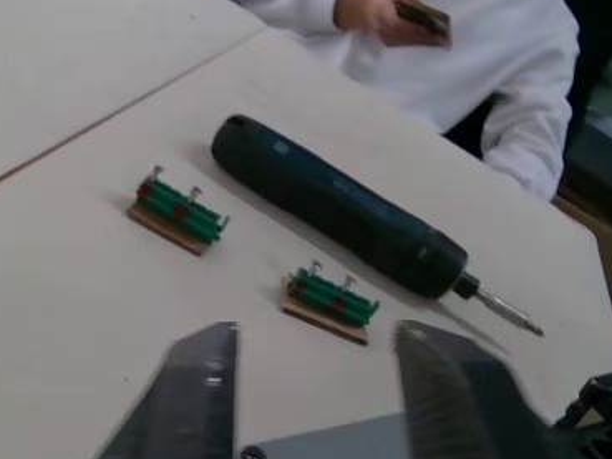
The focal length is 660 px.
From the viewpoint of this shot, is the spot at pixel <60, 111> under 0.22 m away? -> No.
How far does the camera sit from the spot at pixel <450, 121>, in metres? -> 1.065
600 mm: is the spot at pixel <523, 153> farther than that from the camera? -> Yes.
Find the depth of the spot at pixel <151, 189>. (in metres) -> 0.323
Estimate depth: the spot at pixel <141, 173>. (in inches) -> 14.1
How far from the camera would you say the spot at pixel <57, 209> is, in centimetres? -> 29.9
